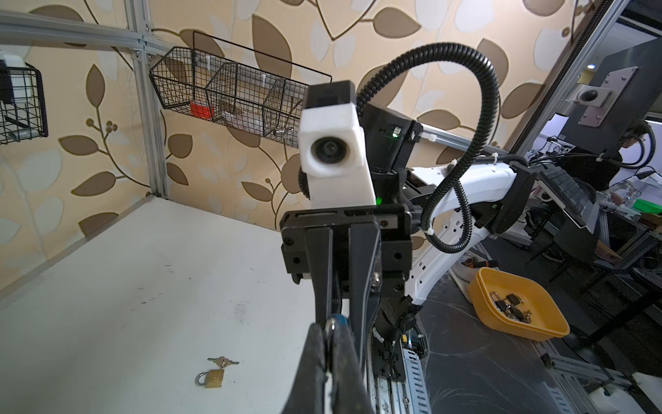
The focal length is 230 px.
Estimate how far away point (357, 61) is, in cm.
58.3
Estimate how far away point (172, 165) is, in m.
0.771
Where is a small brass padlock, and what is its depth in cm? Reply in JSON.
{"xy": [214, 375], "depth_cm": 41.1}
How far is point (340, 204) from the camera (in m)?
0.180
